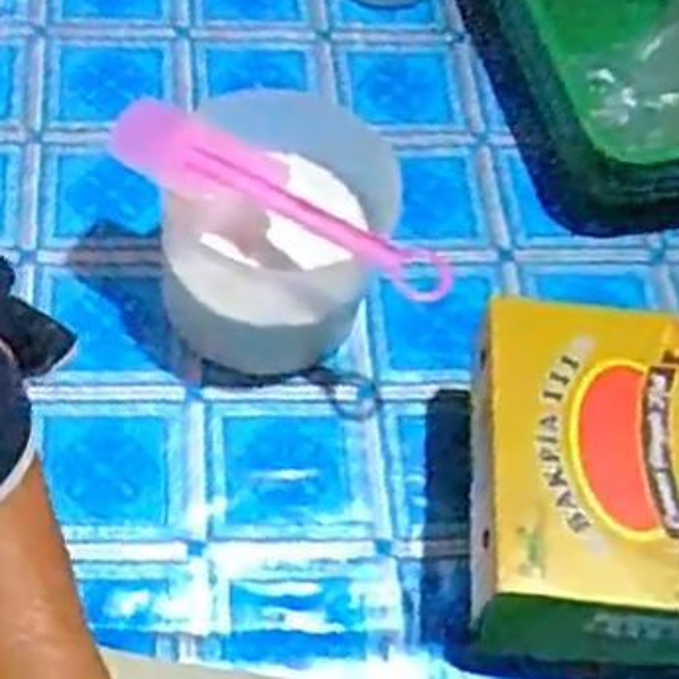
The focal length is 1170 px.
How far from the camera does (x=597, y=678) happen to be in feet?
1.92

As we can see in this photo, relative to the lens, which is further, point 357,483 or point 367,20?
point 367,20

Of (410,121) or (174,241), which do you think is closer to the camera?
(174,241)

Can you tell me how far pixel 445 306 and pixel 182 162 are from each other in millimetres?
193

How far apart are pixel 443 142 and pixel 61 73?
0.27 m

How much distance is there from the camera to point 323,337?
705 millimetres

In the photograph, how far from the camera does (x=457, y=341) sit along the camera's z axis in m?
0.70

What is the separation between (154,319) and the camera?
0.70 m

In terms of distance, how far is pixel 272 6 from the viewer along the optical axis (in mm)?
829

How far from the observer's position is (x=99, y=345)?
2.267 ft

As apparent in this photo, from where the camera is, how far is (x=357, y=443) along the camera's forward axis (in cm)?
66.6

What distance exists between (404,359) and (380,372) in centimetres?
1.7

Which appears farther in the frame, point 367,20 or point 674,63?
point 367,20

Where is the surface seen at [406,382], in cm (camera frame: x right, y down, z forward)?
(3.8, 2.5, 68.8)

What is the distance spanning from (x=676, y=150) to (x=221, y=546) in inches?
14.93

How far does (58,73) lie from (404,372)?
1.063ft

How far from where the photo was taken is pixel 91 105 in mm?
790

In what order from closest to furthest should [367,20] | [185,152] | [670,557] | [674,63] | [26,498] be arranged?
[26,498] < [670,557] < [185,152] < [674,63] < [367,20]

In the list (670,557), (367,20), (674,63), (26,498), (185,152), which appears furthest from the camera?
(367,20)

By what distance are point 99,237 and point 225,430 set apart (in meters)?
0.15

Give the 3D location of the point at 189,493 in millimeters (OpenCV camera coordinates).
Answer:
(-83, 84, 639)

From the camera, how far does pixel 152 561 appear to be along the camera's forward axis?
612 millimetres

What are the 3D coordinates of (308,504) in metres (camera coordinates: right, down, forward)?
(-0.018, 0.091, 0.646)
